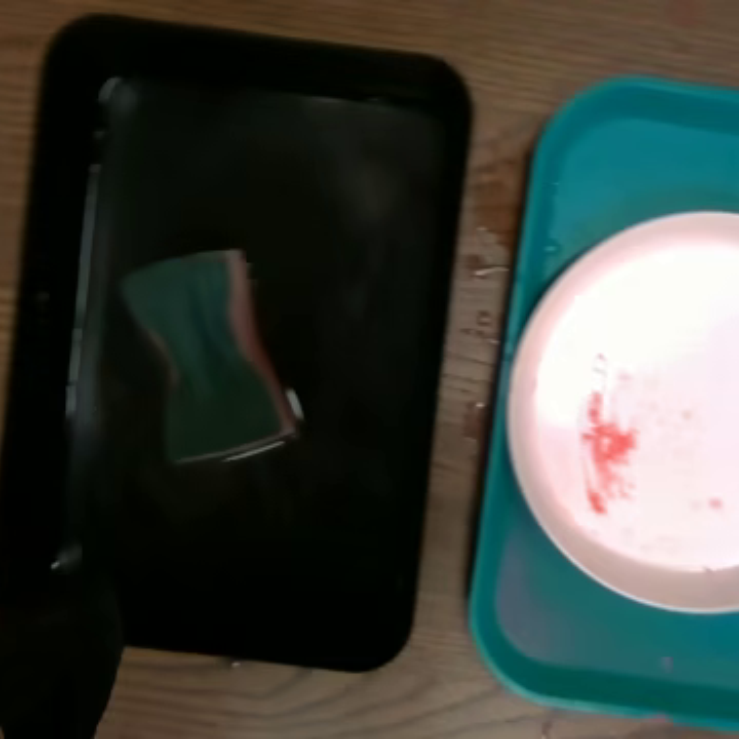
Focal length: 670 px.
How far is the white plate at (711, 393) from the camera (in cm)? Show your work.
True span ≈ 18.8 cm
Edge pixels: (707, 214), (707, 610)
Span in the image = 610 - 214 = 396 px
Distance = focal length * true span / span in the image = 670 * 18.8 / 396 = 31.8 cm
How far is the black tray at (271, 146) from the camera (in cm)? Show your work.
True span ≈ 18.6 cm
Edge pixels: (18, 319), (438, 368)
Span in the image = sqrt((438 - 18)^2 + (368 - 319)^2) = 423 px
Distance = focal length * true span / span in the image = 670 * 18.6 / 423 = 29.5 cm
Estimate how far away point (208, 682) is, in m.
0.327
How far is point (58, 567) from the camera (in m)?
0.320
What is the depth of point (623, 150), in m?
0.326
